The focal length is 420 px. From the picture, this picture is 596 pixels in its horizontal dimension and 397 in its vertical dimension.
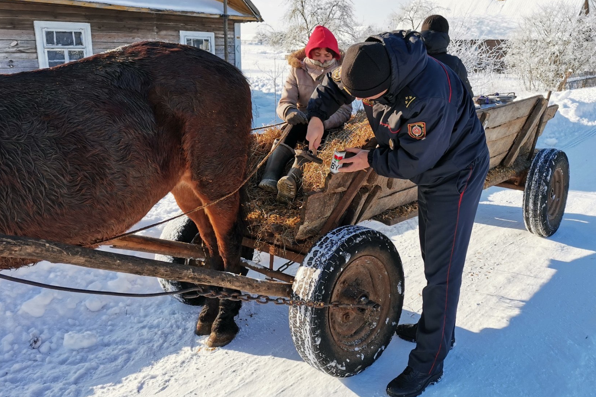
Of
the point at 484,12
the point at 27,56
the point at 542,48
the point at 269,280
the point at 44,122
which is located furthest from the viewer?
the point at 484,12

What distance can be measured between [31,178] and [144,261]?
664mm

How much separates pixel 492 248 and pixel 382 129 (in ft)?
8.96

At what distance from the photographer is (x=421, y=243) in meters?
2.87

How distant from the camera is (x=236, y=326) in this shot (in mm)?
3165

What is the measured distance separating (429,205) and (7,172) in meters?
2.21

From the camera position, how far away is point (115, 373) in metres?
2.73

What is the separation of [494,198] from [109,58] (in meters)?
5.27

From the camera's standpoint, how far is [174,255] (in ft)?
10.2

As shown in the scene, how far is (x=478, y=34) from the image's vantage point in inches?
998

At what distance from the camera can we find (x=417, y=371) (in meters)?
2.56

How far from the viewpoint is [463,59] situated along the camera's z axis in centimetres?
1419

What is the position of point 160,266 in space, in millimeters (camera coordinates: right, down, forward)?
(-674, 334, 2066)

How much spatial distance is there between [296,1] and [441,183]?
17.8 metres

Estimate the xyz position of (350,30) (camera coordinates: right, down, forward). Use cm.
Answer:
(238, -763, 1910)

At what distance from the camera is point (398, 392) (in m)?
2.51

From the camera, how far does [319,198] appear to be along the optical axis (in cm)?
252

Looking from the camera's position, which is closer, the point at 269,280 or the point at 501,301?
the point at 269,280

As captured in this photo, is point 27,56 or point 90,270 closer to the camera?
point 90,270

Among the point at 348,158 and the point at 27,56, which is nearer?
the point at 348,158

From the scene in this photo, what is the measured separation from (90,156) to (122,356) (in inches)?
57.8

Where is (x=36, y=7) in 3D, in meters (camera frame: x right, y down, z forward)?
(-4.65, -3.40, 7.50)

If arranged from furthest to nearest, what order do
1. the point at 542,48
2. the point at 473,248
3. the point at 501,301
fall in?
the point at 542,48
the point at 473,248
the point at 501,301
